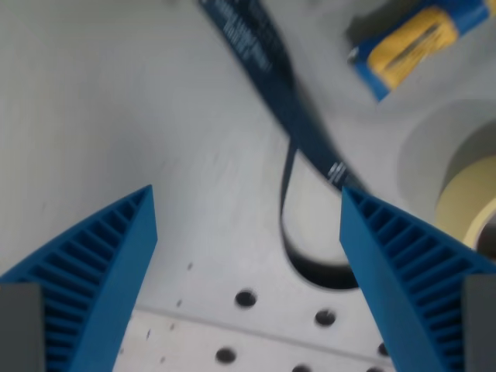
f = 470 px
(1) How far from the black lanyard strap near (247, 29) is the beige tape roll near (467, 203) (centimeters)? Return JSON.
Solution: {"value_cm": 18.6}
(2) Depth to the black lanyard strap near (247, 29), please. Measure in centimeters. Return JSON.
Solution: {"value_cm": 29.4}
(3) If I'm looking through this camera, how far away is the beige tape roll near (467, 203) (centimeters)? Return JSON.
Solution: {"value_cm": 31.9}
